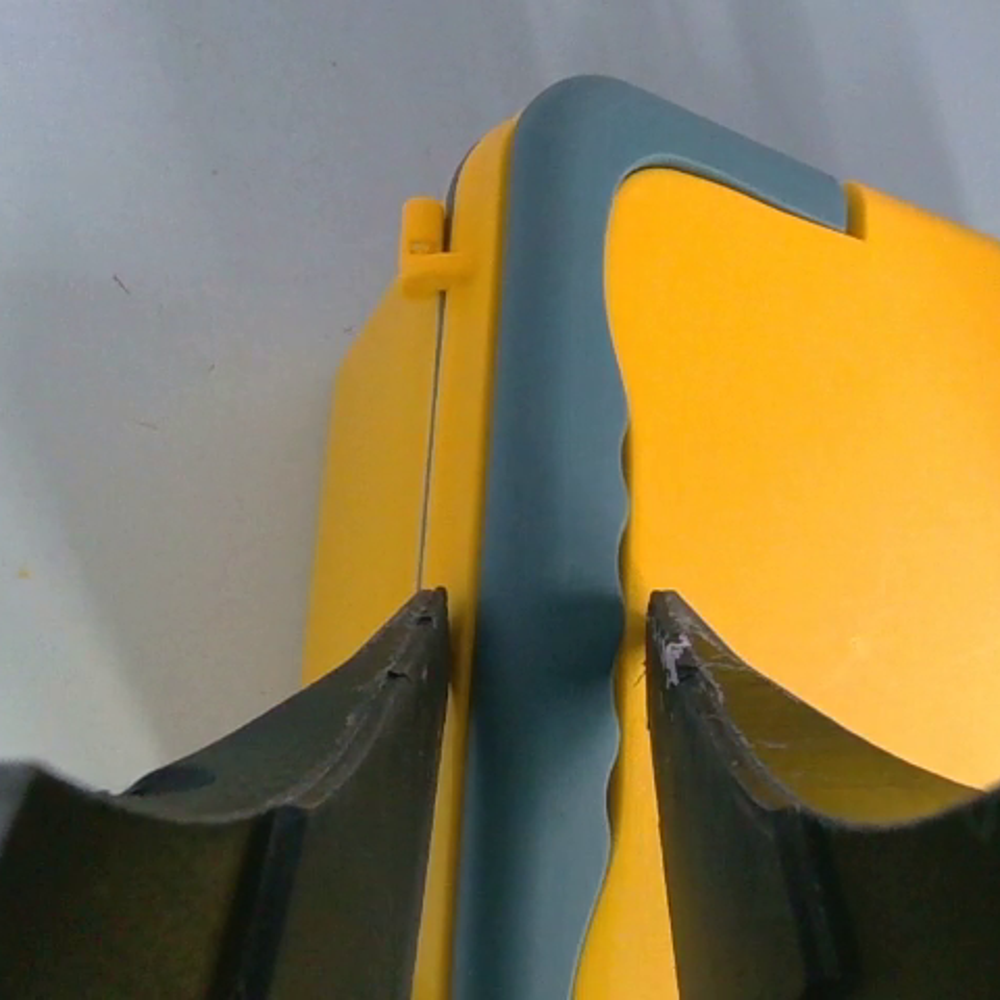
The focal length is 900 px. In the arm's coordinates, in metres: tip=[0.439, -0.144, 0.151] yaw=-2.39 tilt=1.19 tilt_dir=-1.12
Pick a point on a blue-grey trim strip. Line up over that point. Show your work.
Blue-grey trim strip: pixel (598, 130)
Spot straight below the gripper: (548, 615)
Gap right in the picture ≈ -0.001 m
Gap up in the picture ≈ 0.082 m
Picture right, in the arm's axes = (cos(yaw), sin(yaw)) = (cos(-2.39), sin(-2.39)) = (-0.731, -0.683)
Picture up, in the arm's axes = (-sin(yaw), cos(yaw)) = (0.683, -0.731)
Move = gap right · picture right + gap up · picture up = -0.001 · (-0.731, -0.683) + 0.082 · (0.683, -0.731) = (0.057, -0.059) m
Target = tip + move = (0.439, -0.144) + (0.057, -0.059) = (0.496, -0.203) m
Length of the move = √(0.057² + (-0.059)²) = 0.082 m
Lined up before moving (within 0.02 m)? 0.082 ≥ 0.02, so no
